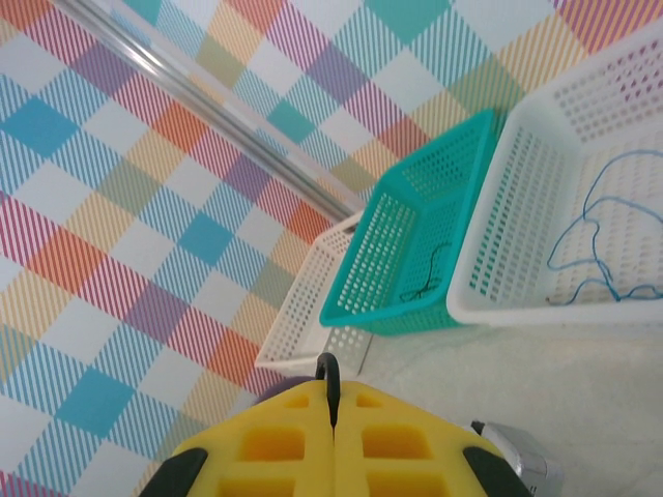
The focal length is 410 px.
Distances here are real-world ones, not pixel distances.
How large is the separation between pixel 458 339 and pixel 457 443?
0.491 metres

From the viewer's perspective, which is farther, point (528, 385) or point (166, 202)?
point (166, 202)

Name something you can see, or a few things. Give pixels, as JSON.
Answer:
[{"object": "black strand", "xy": [329, 364]}]

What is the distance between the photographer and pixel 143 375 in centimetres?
71.7

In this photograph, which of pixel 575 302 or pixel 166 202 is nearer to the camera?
pixel 575 302

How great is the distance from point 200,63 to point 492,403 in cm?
77.6

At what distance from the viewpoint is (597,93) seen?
481 millimetres

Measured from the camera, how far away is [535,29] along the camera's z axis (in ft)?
1.663

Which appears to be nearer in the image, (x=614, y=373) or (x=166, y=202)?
(x=614, y=373)

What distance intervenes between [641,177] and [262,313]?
67.3cm

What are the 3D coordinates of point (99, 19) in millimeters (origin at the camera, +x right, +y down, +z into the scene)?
(-443, -451, 787)

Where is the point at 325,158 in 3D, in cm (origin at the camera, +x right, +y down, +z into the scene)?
(-0.2, -19.7, 88.0)

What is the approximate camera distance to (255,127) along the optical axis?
0.891m

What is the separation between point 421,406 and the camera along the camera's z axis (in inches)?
19.95

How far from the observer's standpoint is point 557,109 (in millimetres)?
517

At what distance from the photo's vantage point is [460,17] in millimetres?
530

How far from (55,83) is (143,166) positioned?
8.18 inches

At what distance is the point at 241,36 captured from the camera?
704mm
